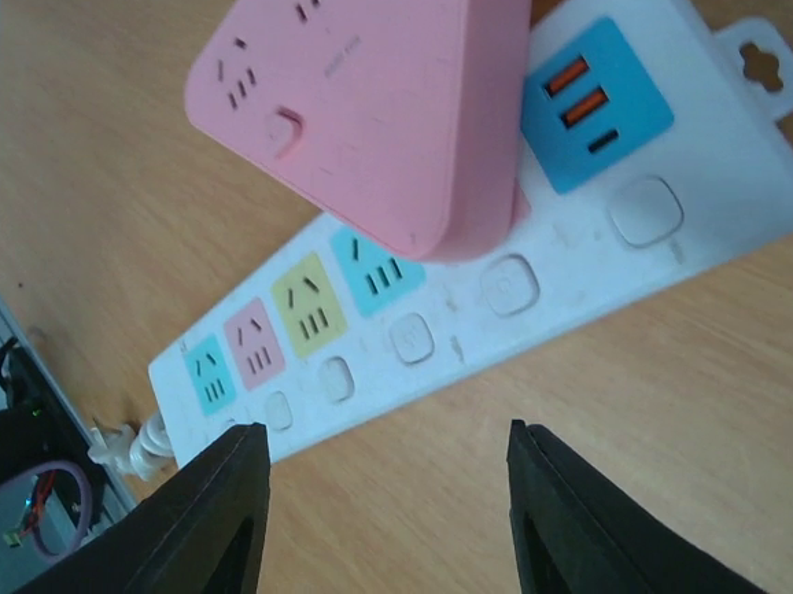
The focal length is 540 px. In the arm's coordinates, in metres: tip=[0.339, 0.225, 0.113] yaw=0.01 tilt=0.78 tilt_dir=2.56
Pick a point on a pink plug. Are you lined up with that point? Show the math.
Pink plug: at (375, 73)
Going straight down, the gripper lands at: (589, 353)
Error right in the image ≈ -0.037 m
Error up in the image ≈ 0.081 m
Image right, in the arm's axes = (cos(yaw), sin(yaw)) = (cos(0.01), sin(0.01)) = (1.000, 0.010)
Image up, in the arm's axes = (-sin(yaw), cos(yaw)) = (-0.010, 1.000)
Move = error right * image right + error up * image up = -0.037 * (1.000, 0.010) + 0.081 * (-0.010, 1.000) = (-0.038, 0.081) m
New position = tip + move = (0.339, 0.225) + (-0.038, 0.081) = (0.301, 0.306) m
Distance to move = sqrt((-0.038)^2 + 0.081^2) = 0.089 m
Lined up (within 0.02 m)? 0.089 >= 0.02, so no
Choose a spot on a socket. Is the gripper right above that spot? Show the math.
Socket: at (567, 277)
Going straight down, the gripper lands at: (589, 353)
Error right in the image ≈ 0.004 m
Error up in the image ≈ 0.026 m
Image right, in the arm's axes = (cos(yaw), sin(yaw)) = (cos(0.01), sin(0.01)) = (1.000, 0.010)
Image up, in the arm's axes = (-sin(yaw), cos(yaw)) = (-0.010, 1.000)
Move = error right * image right + error up * image up = 0.004 * (1.000, 0.010) + 0.026 * (-0.010, 1.000) = (0.004, 0.026) m
New position = tip + move = (0.339, 0.225) + (0.004, 0.026) = (0.343, 0.251) m
Distance to move = sqrt(0.004^2 + 0.026^2) = 0.026 m
Lined up (within 0.02 m)? 0.026 >= 0.02, so no
